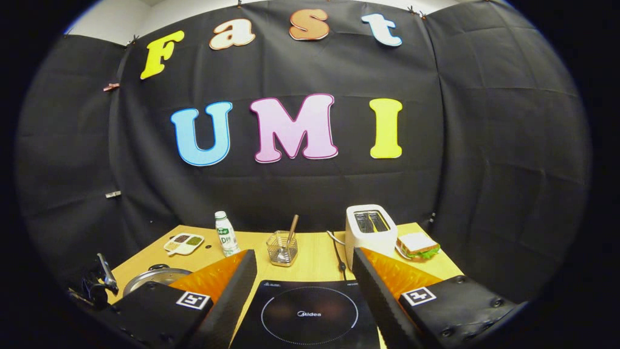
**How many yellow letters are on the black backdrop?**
Two

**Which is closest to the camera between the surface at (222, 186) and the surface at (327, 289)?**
the surface at (327, 289)

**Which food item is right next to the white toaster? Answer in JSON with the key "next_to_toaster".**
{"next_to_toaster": "sandwich"}

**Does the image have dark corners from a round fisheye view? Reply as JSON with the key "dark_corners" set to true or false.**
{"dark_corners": true}

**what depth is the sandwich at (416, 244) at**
53.9 centimeters

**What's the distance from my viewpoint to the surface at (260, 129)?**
83.4 centimeters

